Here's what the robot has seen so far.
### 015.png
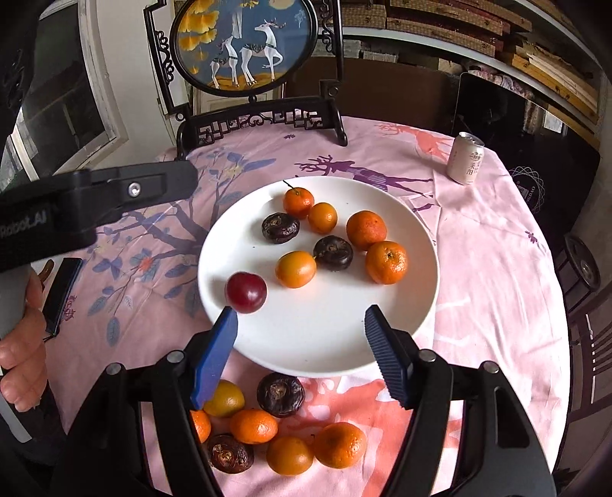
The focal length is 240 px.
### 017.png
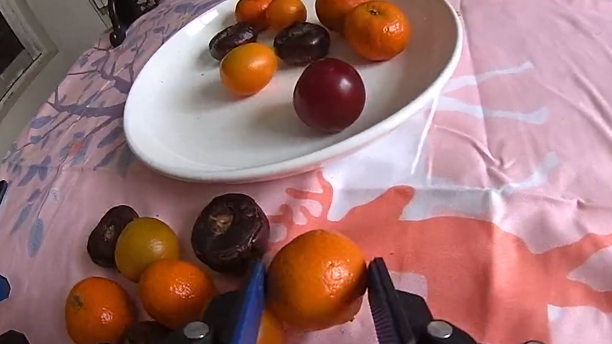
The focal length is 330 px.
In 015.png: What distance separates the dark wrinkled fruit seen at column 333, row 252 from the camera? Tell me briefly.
Looks like 238 mm.

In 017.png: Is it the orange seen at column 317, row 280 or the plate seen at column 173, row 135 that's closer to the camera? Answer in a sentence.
The nearer one is the orange.

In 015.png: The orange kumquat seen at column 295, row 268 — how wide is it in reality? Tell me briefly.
Something like 40 mm.

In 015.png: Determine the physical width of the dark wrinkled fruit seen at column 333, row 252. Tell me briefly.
Best guess: 41 mm.

